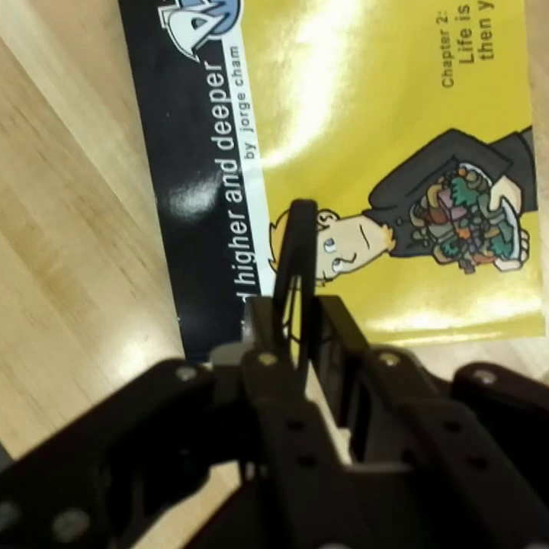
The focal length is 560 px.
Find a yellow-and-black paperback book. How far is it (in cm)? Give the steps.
Position in the image: (344, 104)
Opposite edges: (152, 179), (533, 155)
Size in the image = √((533 − 152)² + (179 − 155)²) = 382 px
Actual size ≈ 19.2 cm
Distance = focal length × actual size / size in the image = 560 × 19.2 / 382 = 28.1 cm
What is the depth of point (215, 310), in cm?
32.1
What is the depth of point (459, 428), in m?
0.096
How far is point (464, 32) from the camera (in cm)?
26.5
